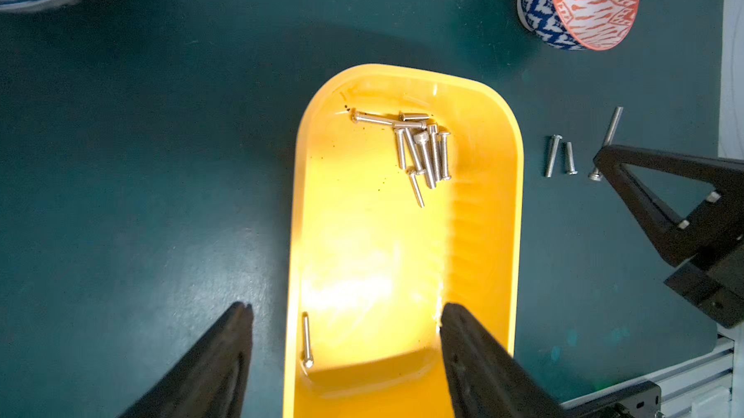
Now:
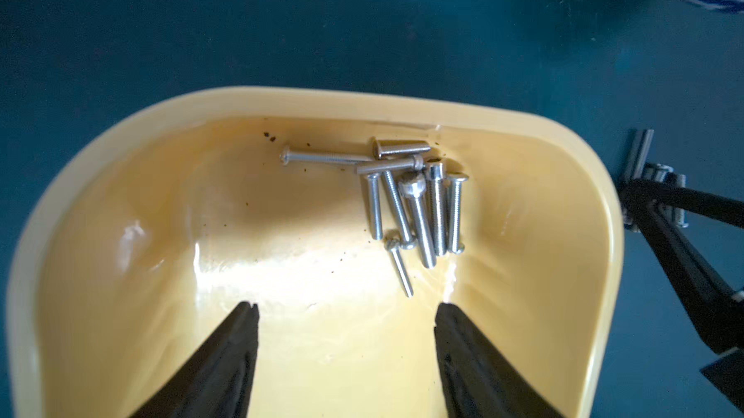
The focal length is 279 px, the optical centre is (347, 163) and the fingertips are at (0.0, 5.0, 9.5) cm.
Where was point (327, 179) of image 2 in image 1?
[375, 134]
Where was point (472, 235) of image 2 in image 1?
[454, 169]
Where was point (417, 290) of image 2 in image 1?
[426, 202]
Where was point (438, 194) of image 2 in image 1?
[434, 142]
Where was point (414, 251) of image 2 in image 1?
[423, 177]
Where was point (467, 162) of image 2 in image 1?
[449, 125]
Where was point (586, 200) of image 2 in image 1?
[508, 133]
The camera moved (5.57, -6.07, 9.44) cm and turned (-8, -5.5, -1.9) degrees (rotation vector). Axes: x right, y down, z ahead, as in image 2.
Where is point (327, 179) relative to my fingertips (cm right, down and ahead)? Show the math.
Match in image 1: (375, 134)
Lens distortion: small
Corrected for the turn = (375, 134) rotated by (8, 5.5, 1.9) degrees = (405, 94)
Disparity in y = 94 - 179 = -85 px
Pixels from centre = 94 - 163 = -69 px
Depth = (focal length * move down - pixels from centre * move ahead) / disparity = (279 * (-6.07) - (-69) * 9.44) / (-85) = (-1693.53 - (-651.36)) / (-85) = -1042.17 / (-85) = 12.3 cm
Right of the camera = (x - centre x) * depth / focal length = (327 - 347) * 12.3 / 279 = -0.9 cm
Down from the camera = (y - centre y) * depth / focal length = (179 - 163) * 12.3 / 279 = 0.7 cm
Offset = (right, down, depth) - fingertips = (-0.9, 0.7, 12.3) - (0.0, 5.0, 9.5) = (-0.9, -4.3, 2.8) cm
Between the fingers? no
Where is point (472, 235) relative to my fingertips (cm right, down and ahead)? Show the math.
Match in image 1: (454, 169)
Lens distortion: small
Corrected for the turn = (454, 169) rotated by (8, 5.5, 1.9) degrees = (487, 133)
Disparity in y = 133 - 235 = -102 px
Pixels from centre = 133 - 163 = -30 px
Depth = (focal length * move down - pixels from centre * move ahead) / disparity = (279 * (-6.07) - (-30) * 9.44) / (-102) = (-1693.53 - (-283.2)) / (-102) = -1410.33 / (-102) = 13.8 cm
Right of the camera ≈ 6.2 cm
Down from the camera ≈ 3.3 cm
Offset = (right, down, depth) - fingertips = (6.2, 3.3, 13.8) - (0.0, 5.0, 9.5) = (6.2, -1.7, 4.3) cm
Between the fingers? no
